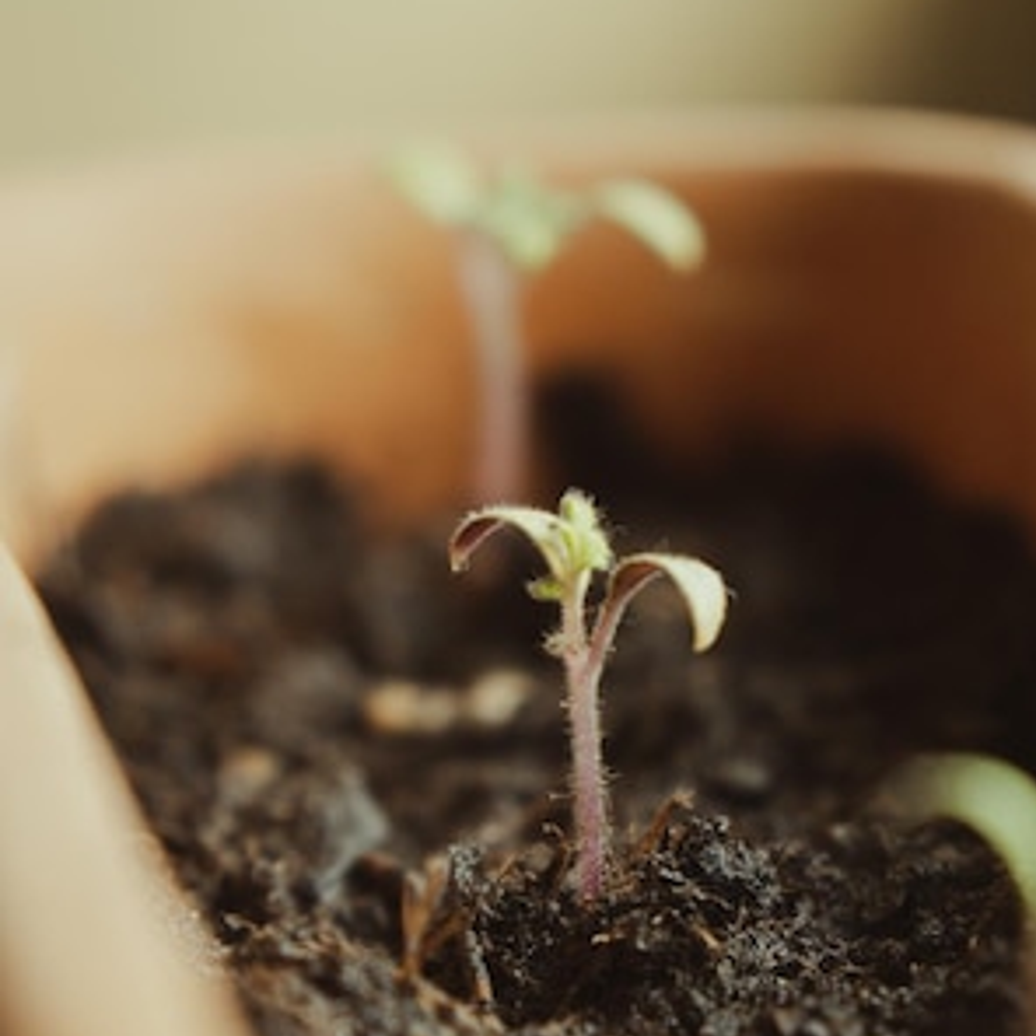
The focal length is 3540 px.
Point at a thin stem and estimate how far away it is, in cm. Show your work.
Position in the image: (586, 747)
Endpoints: (575, 582), (593, 901)
Size in the image = √((593 - 575)² + (901 - 582)²) = 320 px
Physical size ≈ 2.9 cm
Depth = focal length × physical size / size in the image = 3540 × 2.9 / 320 = 32.1 cm
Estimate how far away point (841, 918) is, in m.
0.313
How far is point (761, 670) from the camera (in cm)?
38.7
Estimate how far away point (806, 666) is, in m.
0.388
